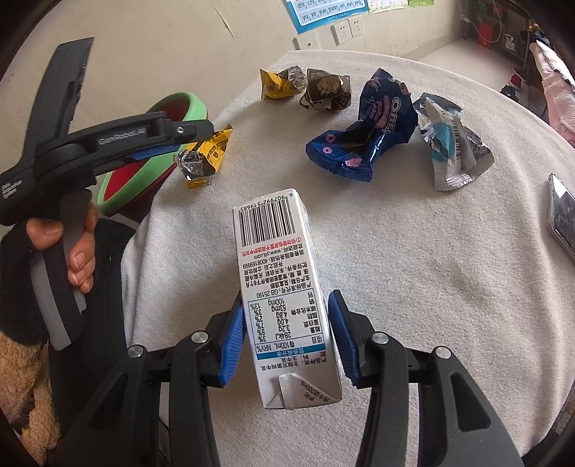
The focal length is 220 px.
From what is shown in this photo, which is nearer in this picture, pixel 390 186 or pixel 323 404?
pixel 323 404

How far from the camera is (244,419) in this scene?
0.128 meters

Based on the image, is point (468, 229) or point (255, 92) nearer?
point (468, 229)

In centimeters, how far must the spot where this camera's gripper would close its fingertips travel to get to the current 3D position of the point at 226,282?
6.6

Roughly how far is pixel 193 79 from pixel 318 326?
0.595 meters

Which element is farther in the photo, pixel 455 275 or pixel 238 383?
pixel 238 383

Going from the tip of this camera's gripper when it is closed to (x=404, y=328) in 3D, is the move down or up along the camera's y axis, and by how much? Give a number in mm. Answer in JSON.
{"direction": "down", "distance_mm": 18}

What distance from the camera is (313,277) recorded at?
0.100 meters

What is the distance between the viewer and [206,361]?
0.068 metres

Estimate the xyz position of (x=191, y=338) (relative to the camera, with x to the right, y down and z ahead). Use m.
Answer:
(-0.037, 0.037, 0.074)

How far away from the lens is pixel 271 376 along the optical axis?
0.286 ft

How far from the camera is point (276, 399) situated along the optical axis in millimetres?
83

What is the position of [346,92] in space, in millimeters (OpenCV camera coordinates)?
(55, -140, 166)

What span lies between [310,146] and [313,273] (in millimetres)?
112

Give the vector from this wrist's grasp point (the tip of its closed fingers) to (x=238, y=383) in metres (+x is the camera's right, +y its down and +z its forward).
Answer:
(-0.038, 0.070, 0.011)

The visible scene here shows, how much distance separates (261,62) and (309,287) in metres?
0.654

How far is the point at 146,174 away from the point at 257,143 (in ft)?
0.465

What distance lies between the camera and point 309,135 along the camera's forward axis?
0.643 feet

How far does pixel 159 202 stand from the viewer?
22.9 cm

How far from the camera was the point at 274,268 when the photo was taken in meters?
0.105

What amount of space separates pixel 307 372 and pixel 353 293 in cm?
6.8

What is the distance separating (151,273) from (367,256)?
20.8cm

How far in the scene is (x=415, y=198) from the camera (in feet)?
0.475

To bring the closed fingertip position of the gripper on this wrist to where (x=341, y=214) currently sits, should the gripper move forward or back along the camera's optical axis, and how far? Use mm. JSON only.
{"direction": "forward", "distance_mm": 31}

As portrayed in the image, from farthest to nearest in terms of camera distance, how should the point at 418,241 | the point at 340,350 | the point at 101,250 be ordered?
the point at 101,250 > the point at 418,241 > the point at 340,350

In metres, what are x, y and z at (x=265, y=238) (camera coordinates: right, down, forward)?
(-0.011, -0.002, 0.111)

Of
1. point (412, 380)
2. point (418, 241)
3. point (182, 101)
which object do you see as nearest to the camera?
point (412, 380)
